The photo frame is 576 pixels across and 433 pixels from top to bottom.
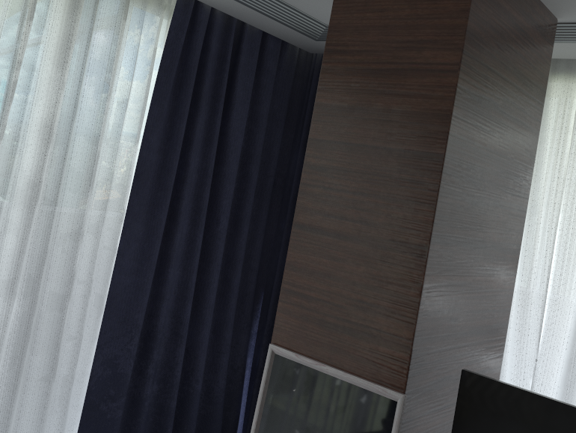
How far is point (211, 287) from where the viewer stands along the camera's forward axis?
3639mm

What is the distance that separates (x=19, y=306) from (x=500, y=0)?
2242 mm

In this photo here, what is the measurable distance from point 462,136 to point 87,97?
1.72 m

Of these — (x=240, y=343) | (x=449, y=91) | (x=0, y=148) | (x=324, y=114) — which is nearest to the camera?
(x=449, y=91)

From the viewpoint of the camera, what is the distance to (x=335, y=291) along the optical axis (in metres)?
2.11

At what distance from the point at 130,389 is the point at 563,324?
6.99 ft

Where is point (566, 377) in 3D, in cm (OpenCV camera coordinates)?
(125, 72, 307)

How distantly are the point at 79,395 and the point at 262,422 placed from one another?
133cm

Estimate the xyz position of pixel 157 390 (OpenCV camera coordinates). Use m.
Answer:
(-0.68, 0.90, 3.55)

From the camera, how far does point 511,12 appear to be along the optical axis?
2141 millimetres

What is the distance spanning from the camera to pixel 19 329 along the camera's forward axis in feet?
9.33

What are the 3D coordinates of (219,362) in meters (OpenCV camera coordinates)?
(-0.39, 0.82, 3.83)

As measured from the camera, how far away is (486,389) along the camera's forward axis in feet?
6.42

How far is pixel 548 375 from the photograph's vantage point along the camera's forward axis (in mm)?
3169

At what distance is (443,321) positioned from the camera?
6.83 feet

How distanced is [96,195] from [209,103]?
0.79 meters

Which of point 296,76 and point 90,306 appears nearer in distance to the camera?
point 90,306

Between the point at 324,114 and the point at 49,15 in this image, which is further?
the point at 49,15

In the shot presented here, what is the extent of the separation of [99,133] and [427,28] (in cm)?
158

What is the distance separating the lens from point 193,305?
366 centimetres

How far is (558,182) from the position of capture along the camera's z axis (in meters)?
3.17

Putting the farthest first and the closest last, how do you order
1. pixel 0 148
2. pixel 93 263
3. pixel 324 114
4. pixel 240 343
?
pixel 240 343
pixel 93 263
pixel 0 148
pixel 324 114
